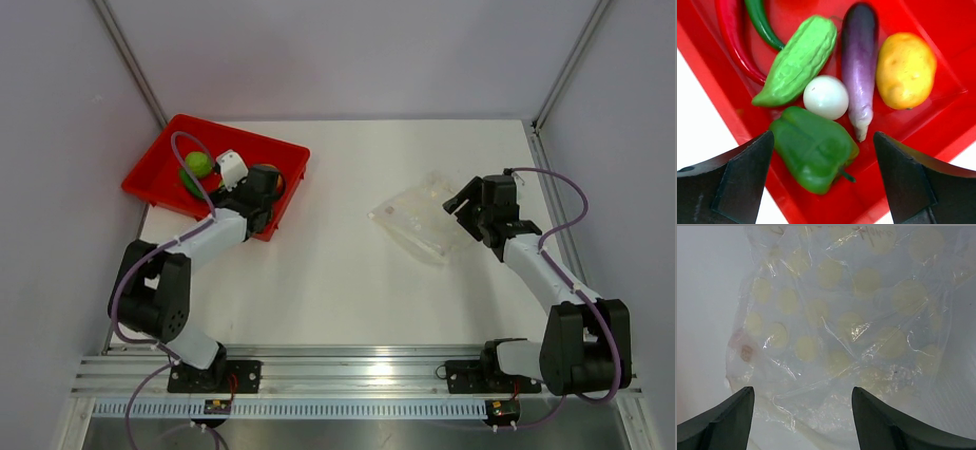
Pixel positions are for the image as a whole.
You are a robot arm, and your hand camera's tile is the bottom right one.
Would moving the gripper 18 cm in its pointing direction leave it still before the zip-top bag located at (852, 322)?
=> No.
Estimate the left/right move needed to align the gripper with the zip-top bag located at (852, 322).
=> Right by 4.8 cm.
